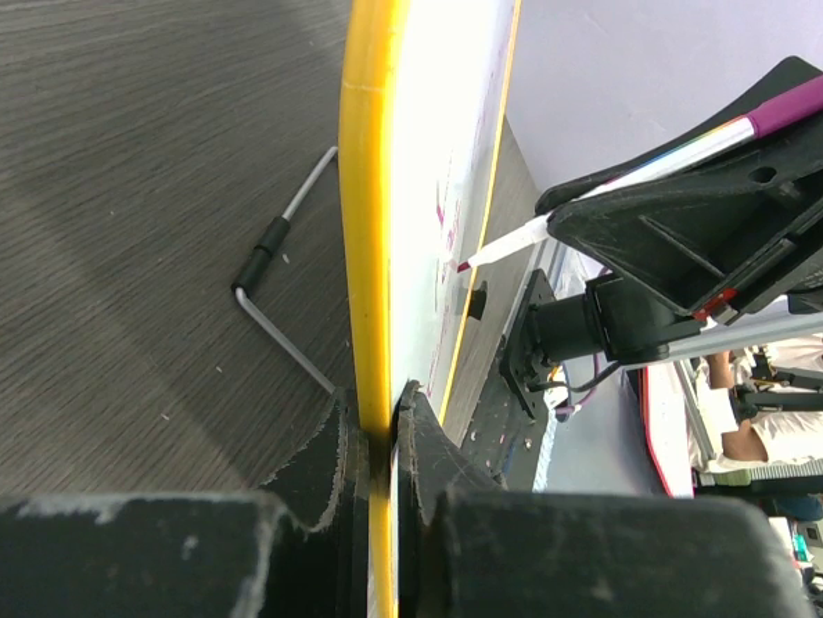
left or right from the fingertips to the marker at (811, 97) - right
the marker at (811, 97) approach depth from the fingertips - 11 cm
